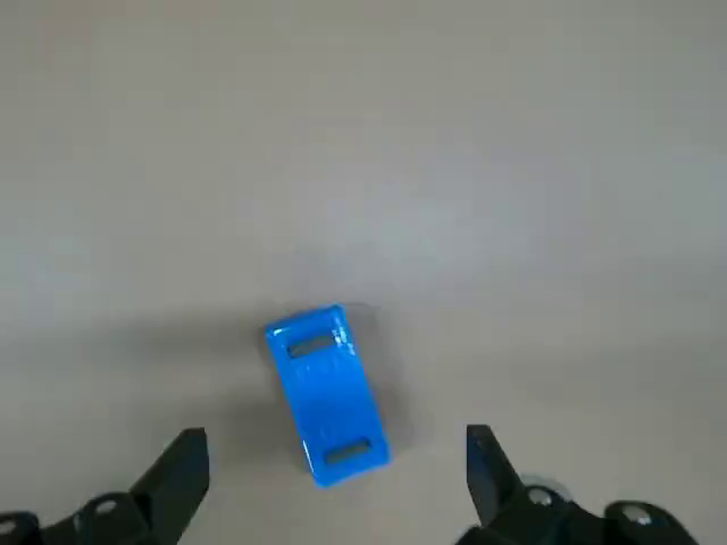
Input: From the jaws, how far left or right is the blue eraser at <311, 345>, in inches? Just the number. Count left as positive.
Output: 1.1
Input: Would the gripper still be short of the blue eraser at <311, 345> after advancing 3.3 inches in the direction it points?
Output: Yes.
